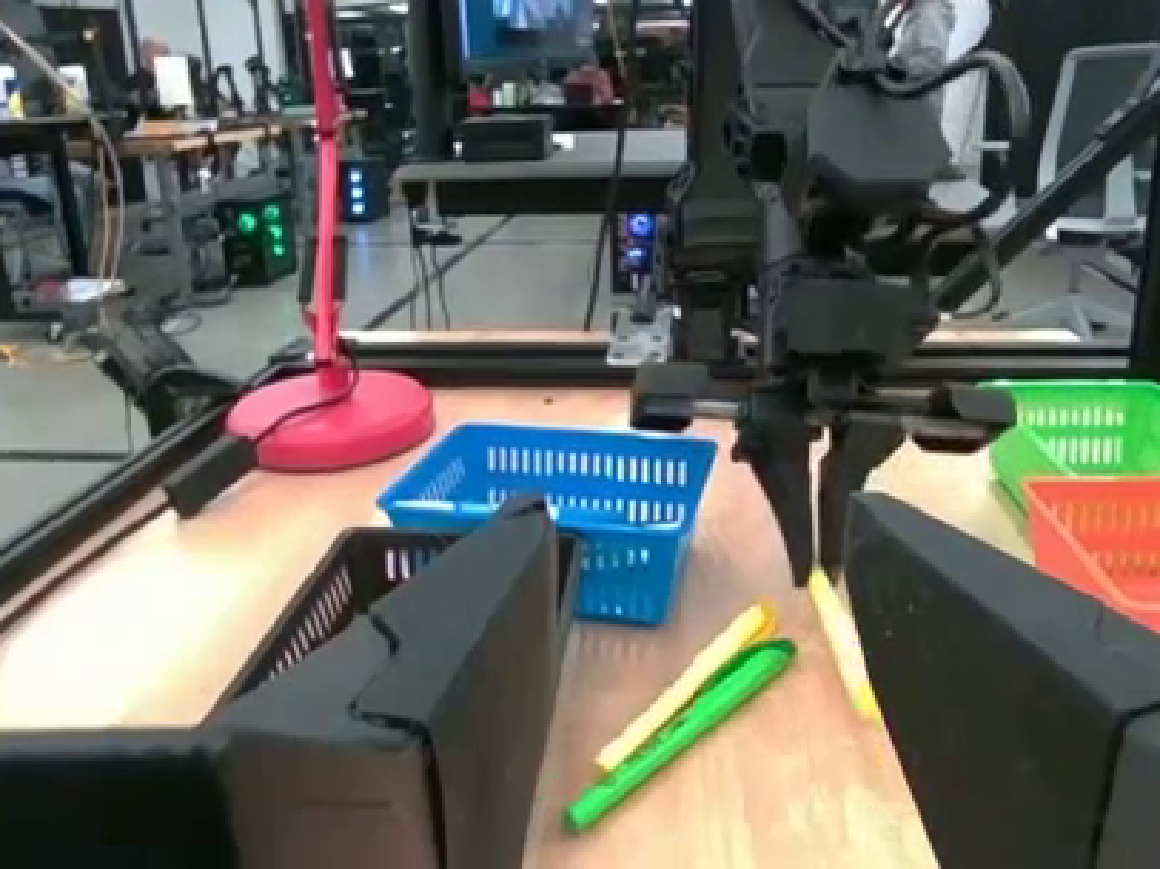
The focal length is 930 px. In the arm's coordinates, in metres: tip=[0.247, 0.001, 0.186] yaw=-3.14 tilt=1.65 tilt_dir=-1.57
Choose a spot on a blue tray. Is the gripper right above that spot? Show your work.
Blue tray: at (622, 480)
Going straight down, the gripper lands: below the picture
Offset right in the picture ≈ -0.007 m
Offset up in the picture ≈ 0.384 m
Picture right, in the arm's axes = (cos(yaw), sin(yaw)) = (cos(-3.14), sin(-3.14)) = (-1.000, -0.002)
Picture up, in the arm's axes = (-sin(yaw), cos(yaw)) = (0.002, -1.000)
Move = offset right × picture right + offset up × picture up = -0.007 × (-1.000, -0.002) + 0.384 × (0.002, -1.000) = (0.008, -0.384) m
New position = tip + move = (0.247, 0.001) + (0.008, -0.384) = (0.255, -0.383) m
Distance to move = √(0.008² + (-0.384)²) = 0.384 m
Lined up (within 0.02 m)? 0.384 ≥ 0.02, so no
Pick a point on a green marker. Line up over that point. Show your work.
Green marker: at (756, 668)
Going straight down, the gripper lands: below the picture
Offset right in the picture ≈ 0.047 m
Offset up in the picture ≈ 0.246 m
Picture right, in the arm's axes = (cos(yaw), sin(yaw)) = (cos(-3.14), sin(-3.14)) = (-1.000, -0.002)
Picture up, in the arm's axes = (-sin(yaw), cos(yaw)) = (0.002, -1.000)
Move = offset right × picture right + offset up × picture up = 0.047 × (-1.000, -0.002) + 0.246 × (0.002, -1.000) = (-0.047, -0.246) m
New position = tip + move = (0.247, 0.001) + (-0.047, -0.246) = (0.200, -0.245) m
Distance to move = √((-0.047)² + (-0.246)²) = 0.250 m
Lined up to begin with (within 0.02 m)? 0.250 ≥ 0.02, so no
